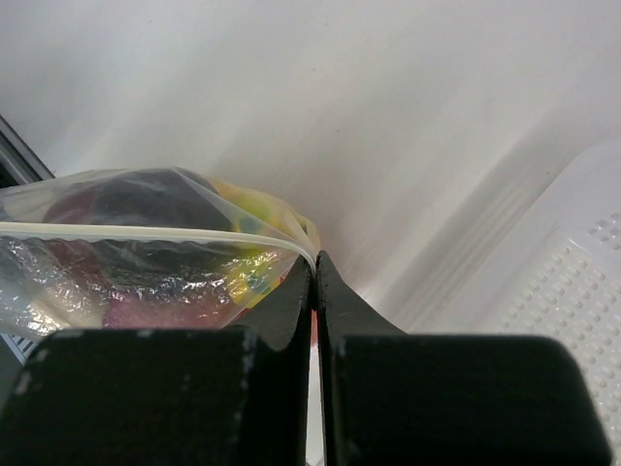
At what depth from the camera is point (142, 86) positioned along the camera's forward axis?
41.3cm

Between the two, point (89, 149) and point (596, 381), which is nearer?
point (596, 381)

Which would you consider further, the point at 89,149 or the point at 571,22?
the point at 89,149

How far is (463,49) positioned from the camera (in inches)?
13.81

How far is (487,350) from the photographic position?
39 mm

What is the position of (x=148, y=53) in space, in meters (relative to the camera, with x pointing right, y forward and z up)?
(-0.185, 0.418, 0.202)

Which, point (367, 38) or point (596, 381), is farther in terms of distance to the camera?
point (367, 38)

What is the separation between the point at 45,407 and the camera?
3.5 cm

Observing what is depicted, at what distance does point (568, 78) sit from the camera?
329 millimetres

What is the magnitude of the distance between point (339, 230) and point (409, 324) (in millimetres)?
103

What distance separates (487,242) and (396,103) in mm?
152

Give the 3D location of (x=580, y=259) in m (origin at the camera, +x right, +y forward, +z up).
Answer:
(0.216, 0.306, -0.020)

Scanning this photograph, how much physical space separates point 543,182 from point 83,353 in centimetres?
36.2

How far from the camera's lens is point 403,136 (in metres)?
0.351

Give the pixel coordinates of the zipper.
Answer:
(146, 233)

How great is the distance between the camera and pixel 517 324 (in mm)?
308

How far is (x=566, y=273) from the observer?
0.306 metres

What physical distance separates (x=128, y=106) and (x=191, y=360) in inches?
17.67
